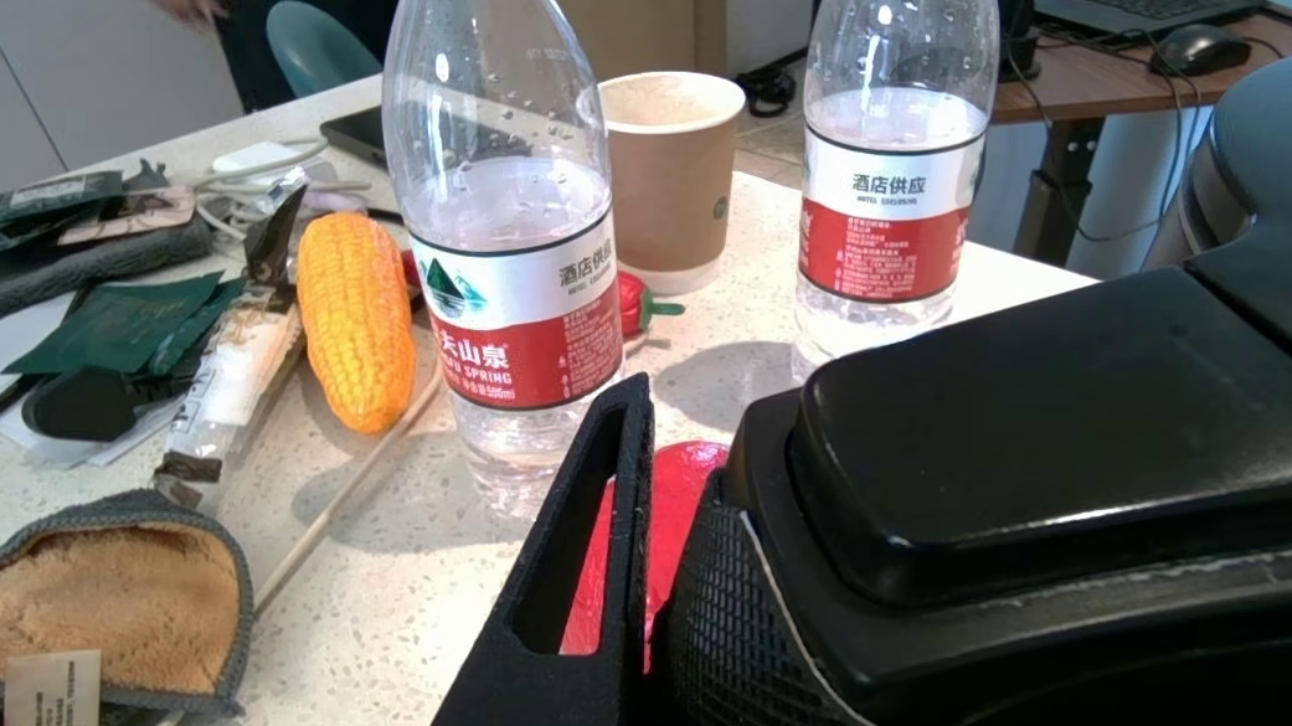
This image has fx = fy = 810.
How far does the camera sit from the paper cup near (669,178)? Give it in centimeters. 37.6
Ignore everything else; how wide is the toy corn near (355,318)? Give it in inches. 1.8
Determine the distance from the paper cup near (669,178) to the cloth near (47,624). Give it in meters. 0.289
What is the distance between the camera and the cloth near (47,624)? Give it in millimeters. 225
